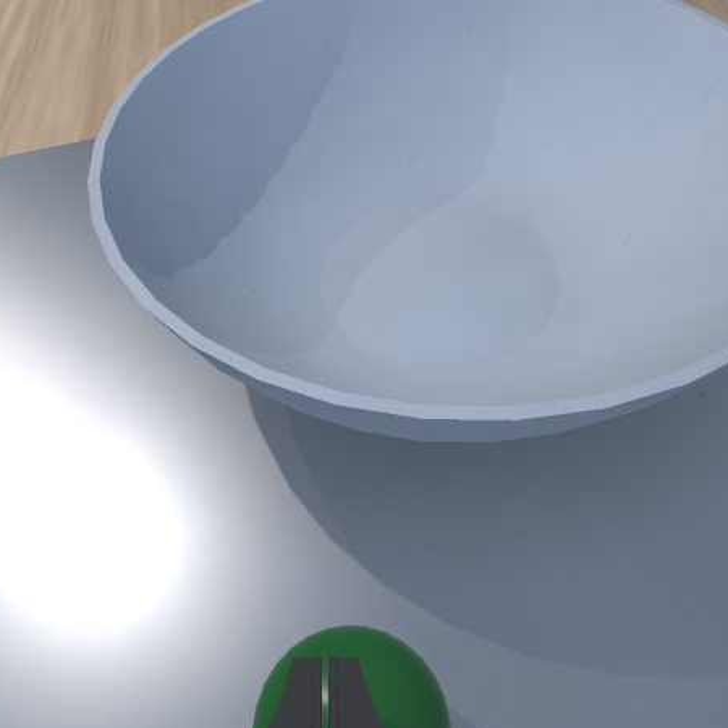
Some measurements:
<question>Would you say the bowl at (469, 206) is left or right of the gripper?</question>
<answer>Looks like right.</answer>
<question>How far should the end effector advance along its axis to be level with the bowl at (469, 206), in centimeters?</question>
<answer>Approximately 14.8 cm.</answer>
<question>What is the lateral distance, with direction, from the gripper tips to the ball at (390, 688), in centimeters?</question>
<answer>1.1 cm to the right, more or less.</answer>
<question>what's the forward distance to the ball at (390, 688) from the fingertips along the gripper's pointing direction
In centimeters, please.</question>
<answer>Close to 0.7 cm.</answer>
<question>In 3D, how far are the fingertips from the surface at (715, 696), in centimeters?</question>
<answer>About 9.5 cm straight-line.</answer>
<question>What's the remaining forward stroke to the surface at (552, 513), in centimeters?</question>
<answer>6.5 cm more.</answer>
